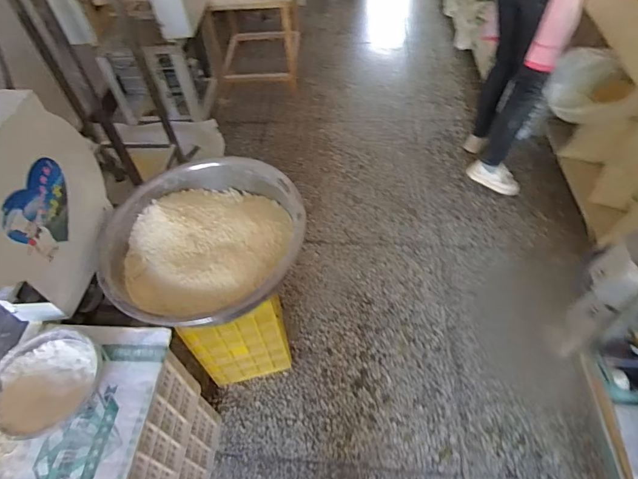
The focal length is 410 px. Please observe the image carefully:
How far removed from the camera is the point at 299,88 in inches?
102.69

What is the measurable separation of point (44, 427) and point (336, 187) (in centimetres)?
154.4

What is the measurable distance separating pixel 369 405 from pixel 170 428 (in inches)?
26.40

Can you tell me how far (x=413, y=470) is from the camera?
125.8cm

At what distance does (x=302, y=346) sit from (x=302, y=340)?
2.6 centimetres

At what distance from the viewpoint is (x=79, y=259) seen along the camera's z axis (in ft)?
3.261

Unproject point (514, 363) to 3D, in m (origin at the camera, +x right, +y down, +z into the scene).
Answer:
(0.690, 0.437, 1.474)

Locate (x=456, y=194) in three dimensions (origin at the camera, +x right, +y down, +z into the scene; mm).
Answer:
(666, -217, 2019)

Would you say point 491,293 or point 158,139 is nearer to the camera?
point 491,293

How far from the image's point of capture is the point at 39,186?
87.3cm

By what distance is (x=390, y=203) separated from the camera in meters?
1.997

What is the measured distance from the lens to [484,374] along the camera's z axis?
1.452m

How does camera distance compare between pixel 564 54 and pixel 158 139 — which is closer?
pixel 564 54

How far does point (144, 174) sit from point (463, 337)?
1.499m

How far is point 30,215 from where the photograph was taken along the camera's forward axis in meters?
0.840

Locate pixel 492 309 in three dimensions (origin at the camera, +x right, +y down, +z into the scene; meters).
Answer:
(0.674, 0.271, 1.621)

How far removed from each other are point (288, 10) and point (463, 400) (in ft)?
6.957

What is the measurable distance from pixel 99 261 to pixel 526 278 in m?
1.540

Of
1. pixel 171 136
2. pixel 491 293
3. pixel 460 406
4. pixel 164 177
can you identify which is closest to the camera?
pixel 164 177

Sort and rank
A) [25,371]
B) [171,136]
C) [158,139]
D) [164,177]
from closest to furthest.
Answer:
1. [25,371]
2. [164,177]
3. [171,136]
4. [158,139]

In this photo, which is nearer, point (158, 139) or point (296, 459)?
point (296, 459)

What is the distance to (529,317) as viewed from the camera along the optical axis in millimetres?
1580

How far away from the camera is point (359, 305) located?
5.411ft
